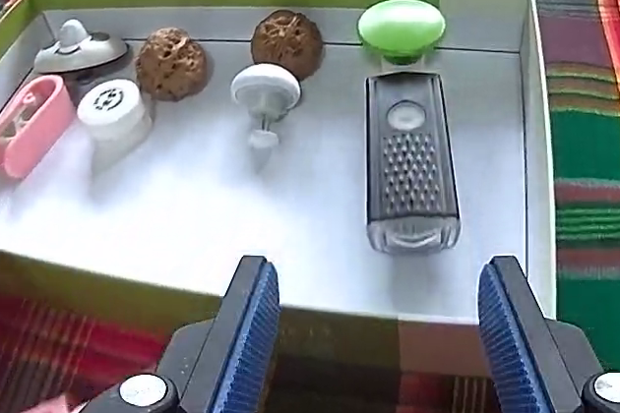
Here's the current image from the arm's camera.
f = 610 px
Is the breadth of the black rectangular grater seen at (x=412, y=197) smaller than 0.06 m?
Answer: Yes.
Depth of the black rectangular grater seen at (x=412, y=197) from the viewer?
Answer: I'd say 17.6 cm.
